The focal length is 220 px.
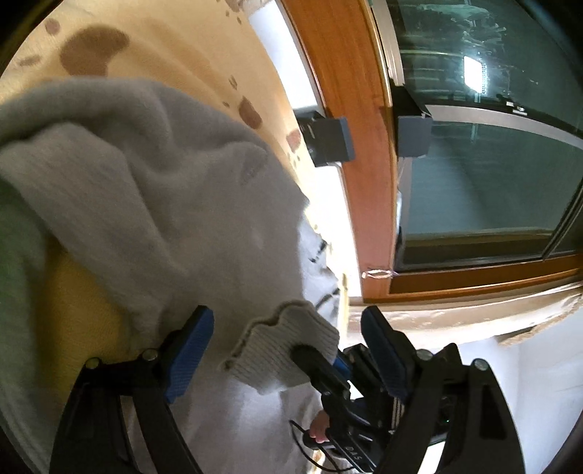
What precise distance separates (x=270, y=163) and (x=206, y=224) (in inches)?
3.89

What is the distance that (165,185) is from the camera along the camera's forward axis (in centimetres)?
8.7

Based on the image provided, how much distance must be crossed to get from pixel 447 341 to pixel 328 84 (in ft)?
3.789

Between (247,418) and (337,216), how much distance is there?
0.470 m

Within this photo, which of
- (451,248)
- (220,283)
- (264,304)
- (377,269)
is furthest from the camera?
(451,248)

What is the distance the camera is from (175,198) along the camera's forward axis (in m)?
0.093

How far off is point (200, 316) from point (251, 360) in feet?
0.137

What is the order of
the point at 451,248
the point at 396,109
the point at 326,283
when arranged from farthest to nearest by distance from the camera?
the point at 451,248 > the point at 326,283 > the point at 396,109

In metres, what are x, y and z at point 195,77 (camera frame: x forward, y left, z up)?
(0.117, 0.066, 0.123)

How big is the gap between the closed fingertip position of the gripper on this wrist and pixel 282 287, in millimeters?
99

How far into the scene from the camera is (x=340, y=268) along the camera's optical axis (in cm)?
63.0

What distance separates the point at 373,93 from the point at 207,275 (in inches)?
13.22

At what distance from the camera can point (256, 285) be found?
177mm

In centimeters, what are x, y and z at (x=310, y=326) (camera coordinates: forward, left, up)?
(12.6, -1.4, -4.5)

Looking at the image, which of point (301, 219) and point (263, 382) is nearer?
point (263, 382)

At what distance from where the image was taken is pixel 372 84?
0.248 m

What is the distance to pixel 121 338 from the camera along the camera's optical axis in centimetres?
7.3

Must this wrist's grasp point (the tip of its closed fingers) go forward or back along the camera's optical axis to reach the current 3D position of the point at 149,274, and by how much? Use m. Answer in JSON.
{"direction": "back", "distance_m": 0.057}

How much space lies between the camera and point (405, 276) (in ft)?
2.849

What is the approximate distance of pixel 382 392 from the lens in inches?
6.10

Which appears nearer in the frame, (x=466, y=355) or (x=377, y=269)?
(x=377, y=269)

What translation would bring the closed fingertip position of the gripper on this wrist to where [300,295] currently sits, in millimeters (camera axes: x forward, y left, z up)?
(149, -18, -25)

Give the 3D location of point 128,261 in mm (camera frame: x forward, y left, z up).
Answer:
(63, 54, -4)

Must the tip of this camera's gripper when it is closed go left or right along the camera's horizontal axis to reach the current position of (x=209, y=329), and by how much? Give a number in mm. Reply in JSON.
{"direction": "left", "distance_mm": 39}

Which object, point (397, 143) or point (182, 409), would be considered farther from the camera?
point (397, 143)

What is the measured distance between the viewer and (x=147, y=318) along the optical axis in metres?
0.076
